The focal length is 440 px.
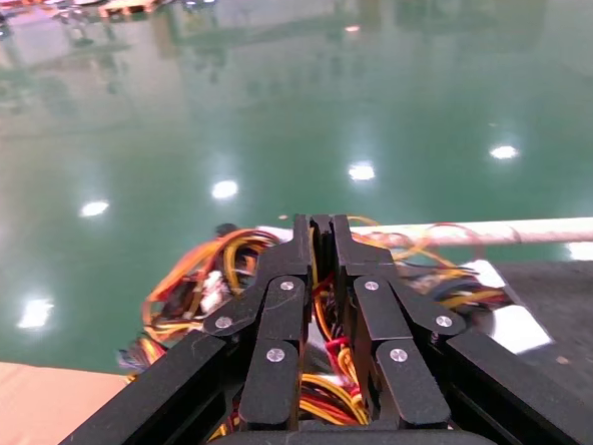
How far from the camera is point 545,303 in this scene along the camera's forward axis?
20.24 inches

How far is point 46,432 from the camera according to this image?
1.280 ft

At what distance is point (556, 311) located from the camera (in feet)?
1.652

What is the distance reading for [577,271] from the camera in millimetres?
542

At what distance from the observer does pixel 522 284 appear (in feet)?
1.786

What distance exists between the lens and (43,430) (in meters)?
0.393

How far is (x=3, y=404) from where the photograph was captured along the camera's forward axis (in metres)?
0.422
